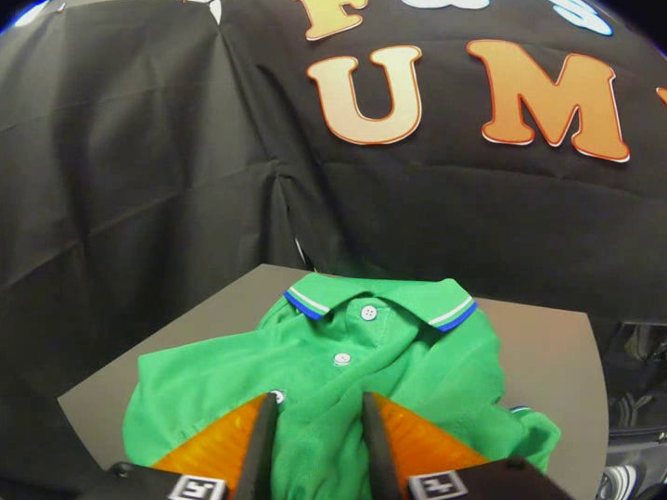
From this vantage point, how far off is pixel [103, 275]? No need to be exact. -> 59cm
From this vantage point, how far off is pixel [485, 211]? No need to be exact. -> 70cm
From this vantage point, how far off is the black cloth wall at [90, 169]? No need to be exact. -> 53cm
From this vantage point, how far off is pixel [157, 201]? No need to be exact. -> 69cm
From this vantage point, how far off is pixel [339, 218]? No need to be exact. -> 100cm
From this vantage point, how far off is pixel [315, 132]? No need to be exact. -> 88cm
